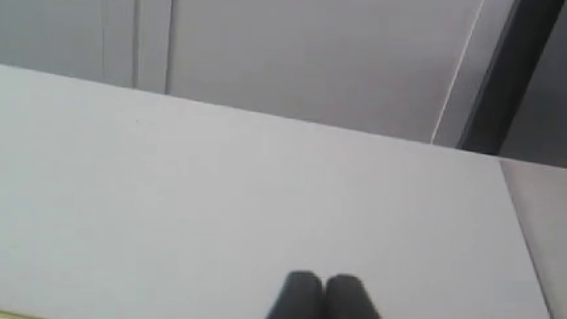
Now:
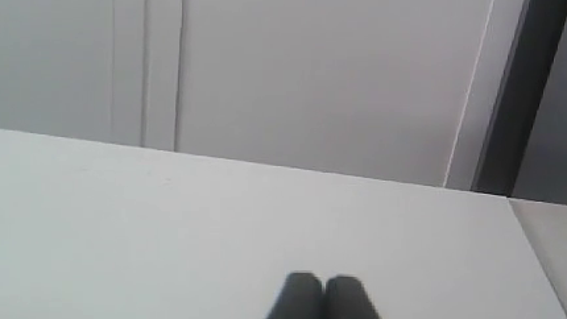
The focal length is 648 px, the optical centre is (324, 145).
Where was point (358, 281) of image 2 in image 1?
on the gripper
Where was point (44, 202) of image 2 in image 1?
[26, 150]
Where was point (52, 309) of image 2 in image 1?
[33, 274]
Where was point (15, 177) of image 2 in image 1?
out of view
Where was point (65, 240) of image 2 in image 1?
[47, 196]
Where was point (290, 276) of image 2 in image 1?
on the gripper
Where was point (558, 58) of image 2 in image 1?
[565, 14]
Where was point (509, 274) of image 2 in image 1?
[491, 247]
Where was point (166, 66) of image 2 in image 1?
[154, 0]
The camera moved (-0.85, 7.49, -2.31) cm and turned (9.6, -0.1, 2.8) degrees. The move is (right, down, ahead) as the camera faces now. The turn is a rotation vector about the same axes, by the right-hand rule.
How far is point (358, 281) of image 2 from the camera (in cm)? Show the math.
Same point in image 1: it moves with the camera, so can't triangulate
Depth by eye ≈ 10.0 cm
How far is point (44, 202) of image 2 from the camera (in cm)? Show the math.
Same point in image 1: (26, 150)
Lens distortion: small
Without the rotation = (26, 150) rotated by (-9.6, 0.1, -2.8) degrees = (25, 275)
Shift in y = 275 − 202 = 73 px
Pixels from centre = 275 − 145 = 130 px
Depth = (focal length × move down − pixels from centre × move ahead) / shift = (648 × 7.49 − 130 × (-2.31)) / 73 = (4853.52 − (-300.3)) / 73 = 5153.82 / 73 = 70.6 cm
